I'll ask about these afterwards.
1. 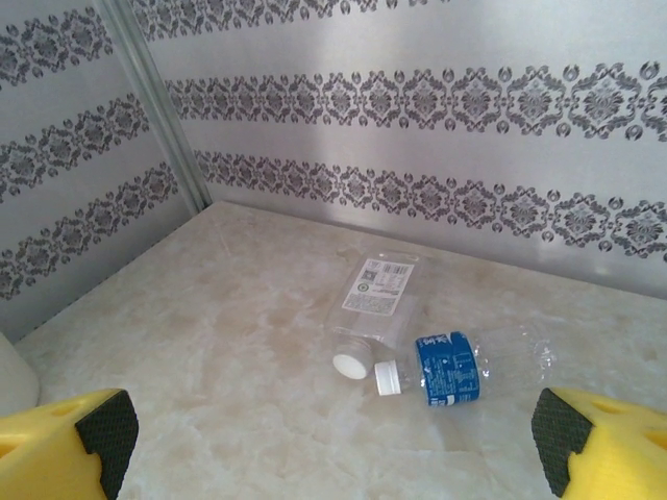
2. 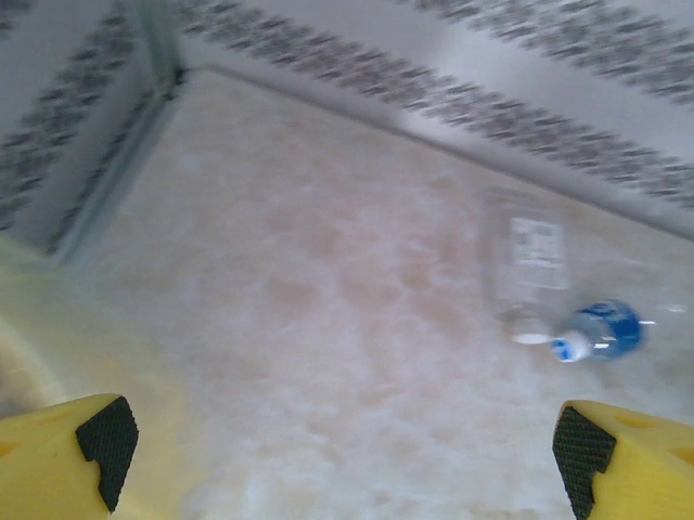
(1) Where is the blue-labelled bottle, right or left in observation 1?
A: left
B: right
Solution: B
